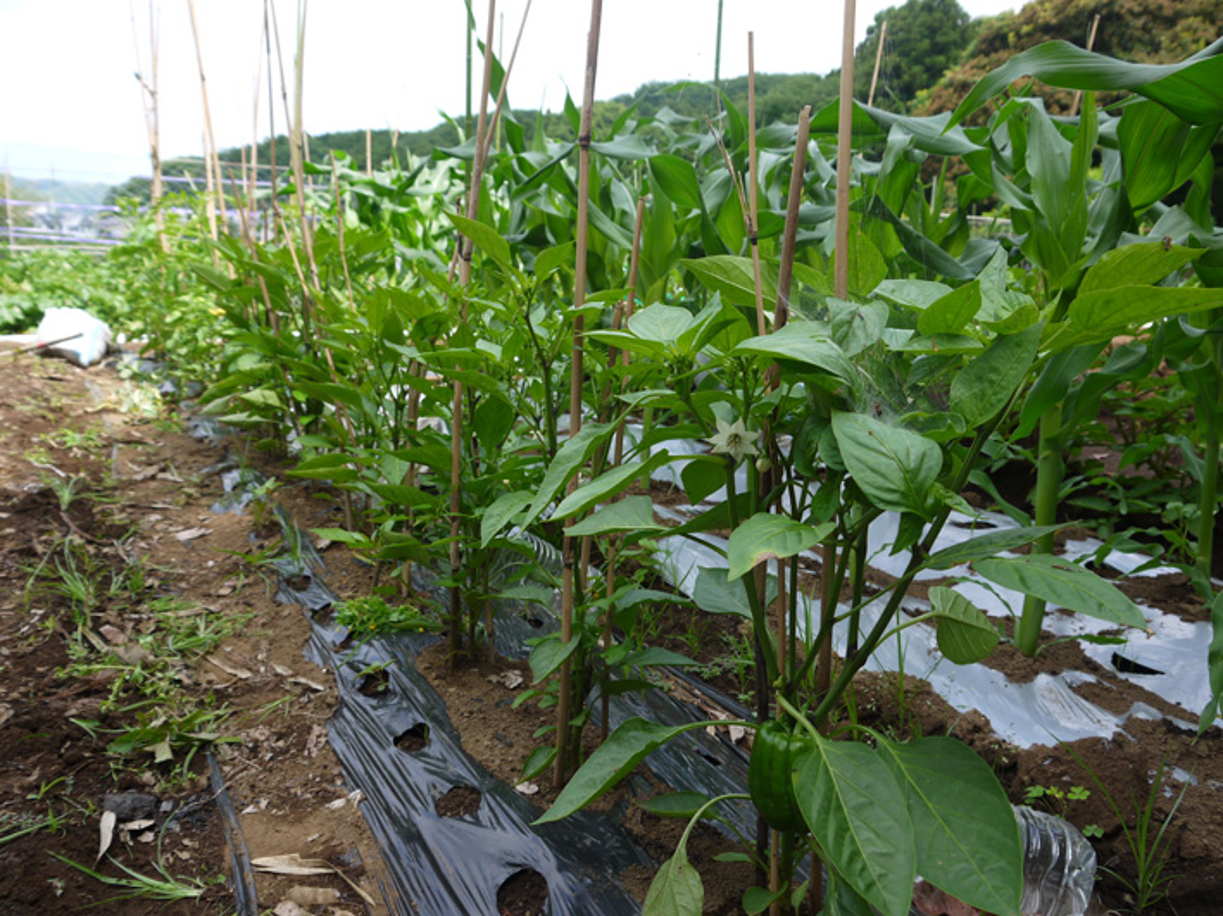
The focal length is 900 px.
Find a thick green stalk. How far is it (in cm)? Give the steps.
Pixel: (1044, 518)
Opposite edges: (1028, 654), (1056, 404)
Size in the image = √((1056 − 1028)² + (654 − 404)²) = 252 px
Physical size ≈ 32.5 cm
Distance from the camera = focal length × physical size / size in the image = 900 × 32.5 / 252 = 116.1 cm
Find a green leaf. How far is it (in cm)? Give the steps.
Pixel: (613, 763)
Opposite edges: (535, 821), (704, 721)
Size in the image = √((704 − 535)² + (821 − 721)²) = 196 px
Physical size ≈ 14.9 cm
Distance from the camera = focal length × physical size / size in the image = 900 × 14.9 / 196 = 68.4 cm
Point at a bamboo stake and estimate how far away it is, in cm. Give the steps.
Pixel: (765, 432)
Opposite edges: (751, 31), (771, 908)
Size in the image = √((771 − 751)² + (908 − 31)²) = 877 px
Physical size ≈ 68.2 cm
Distance from the camera = focal length × physical size / size in the image = 900 × 68.2 / 877 = 70.0 cm
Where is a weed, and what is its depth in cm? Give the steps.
Pixel: (145, 884)
Opposite edges: (52, 854), (206, 892)
Size in the image = √((206 − 52)² + (892 − 854)²) = 159 px
Physical size ≈ 15.2 cm
Distance from the camera = focal length × physical size / size in the image = 900 × 15.2 / 159 = 86.0 cm
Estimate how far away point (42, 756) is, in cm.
101.1
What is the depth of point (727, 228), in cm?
129.2
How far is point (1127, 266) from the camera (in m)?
0.59
